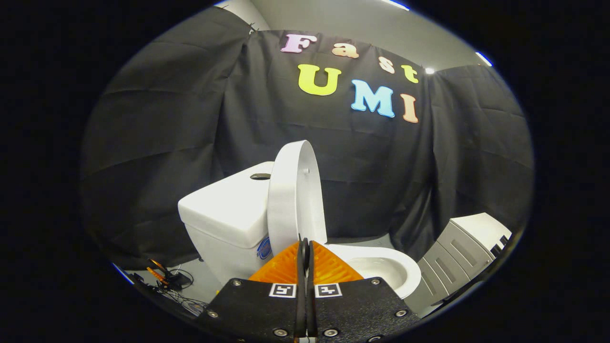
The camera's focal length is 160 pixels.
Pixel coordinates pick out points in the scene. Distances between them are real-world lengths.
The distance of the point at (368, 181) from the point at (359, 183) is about 7.3 cm.
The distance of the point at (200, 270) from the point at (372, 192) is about 130.6 cm.
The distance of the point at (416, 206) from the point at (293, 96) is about 140.4 cm.
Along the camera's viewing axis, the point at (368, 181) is 110.3 cm out.
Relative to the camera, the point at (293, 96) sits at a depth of 92.6 cm.
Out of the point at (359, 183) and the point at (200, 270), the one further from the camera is the point at (359, 183).
